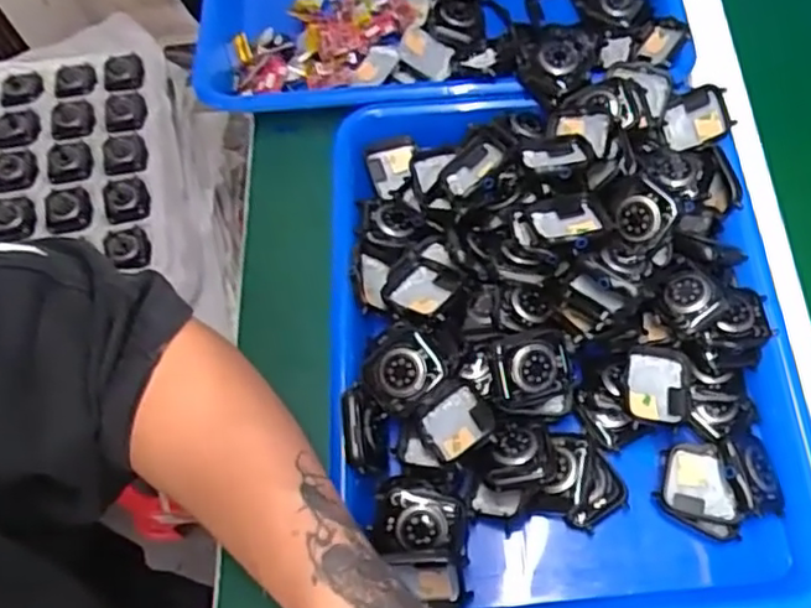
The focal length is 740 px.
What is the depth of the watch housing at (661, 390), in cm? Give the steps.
Edge pixels: (657, 348), (657, 422)
True size ≈ 4.0 cm
Apparent size = 422 − 348 = 74 px
Depth = focal length × true size / apparent size = 740 × 4.0 / 74 = 40.0 cm
